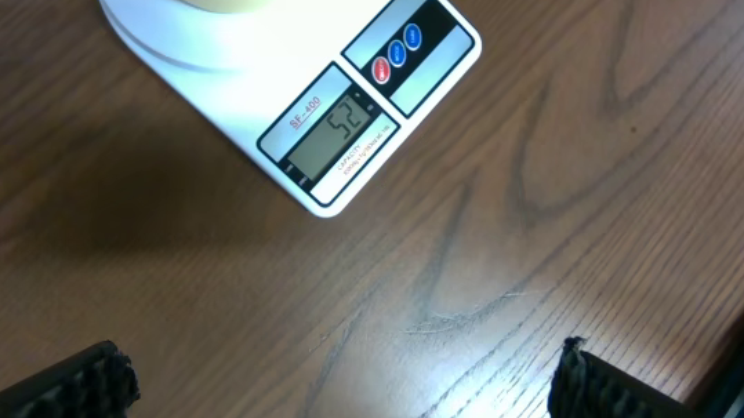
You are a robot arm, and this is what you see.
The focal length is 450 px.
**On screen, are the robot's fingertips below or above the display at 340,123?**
below

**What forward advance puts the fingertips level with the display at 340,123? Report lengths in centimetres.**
18.9

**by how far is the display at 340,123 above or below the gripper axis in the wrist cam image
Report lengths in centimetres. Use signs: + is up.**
0.6

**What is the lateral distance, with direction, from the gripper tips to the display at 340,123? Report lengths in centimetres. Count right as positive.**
-0.3

